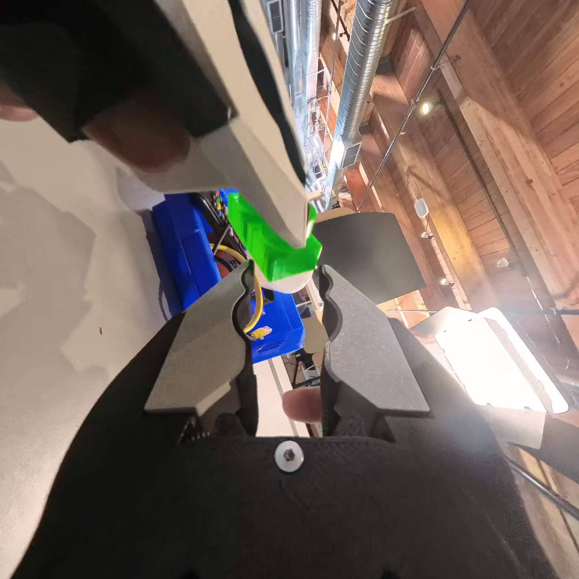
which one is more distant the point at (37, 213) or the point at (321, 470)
The point at (37, 213).
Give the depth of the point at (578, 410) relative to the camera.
213.0 cm.
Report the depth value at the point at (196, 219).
24.0 cm.
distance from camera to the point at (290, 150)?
11.5 cm.
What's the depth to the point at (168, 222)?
25.5 cm.
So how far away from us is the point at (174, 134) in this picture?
6.9 cm.
